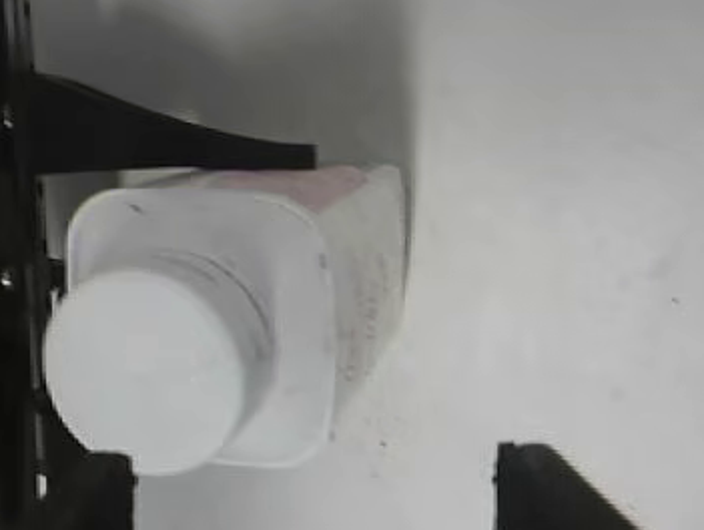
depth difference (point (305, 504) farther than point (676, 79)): 5.2cm
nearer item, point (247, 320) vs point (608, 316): point (247, 320)
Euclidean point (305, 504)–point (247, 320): 15.4cm
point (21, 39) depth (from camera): 23.1cm
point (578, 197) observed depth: 27.4cm
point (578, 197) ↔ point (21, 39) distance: 15.0cm
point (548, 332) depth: 28.5cm
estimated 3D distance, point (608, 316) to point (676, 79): 6.6cm
